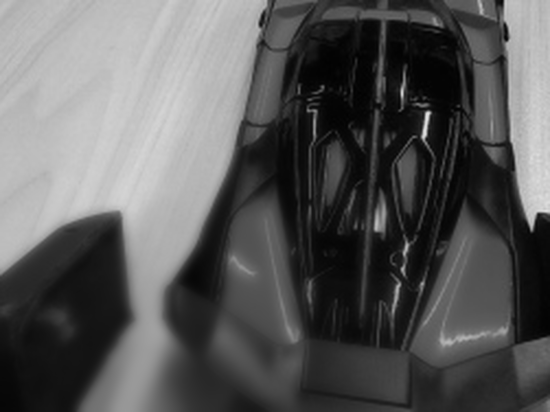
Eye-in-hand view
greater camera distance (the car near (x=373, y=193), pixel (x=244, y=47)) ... pixel (x=244, y=47)
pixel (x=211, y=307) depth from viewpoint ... 7 cm
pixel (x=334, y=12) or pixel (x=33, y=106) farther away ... pixel (x=33, y=106)
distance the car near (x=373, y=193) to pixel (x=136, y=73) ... 11 cm
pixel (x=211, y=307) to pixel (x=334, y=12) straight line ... 7 cm
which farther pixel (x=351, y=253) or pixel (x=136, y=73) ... pixel (x=136, y=73)
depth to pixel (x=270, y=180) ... 9 cm
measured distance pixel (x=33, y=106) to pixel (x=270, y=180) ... 11 cm
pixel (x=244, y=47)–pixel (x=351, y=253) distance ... 11 cm
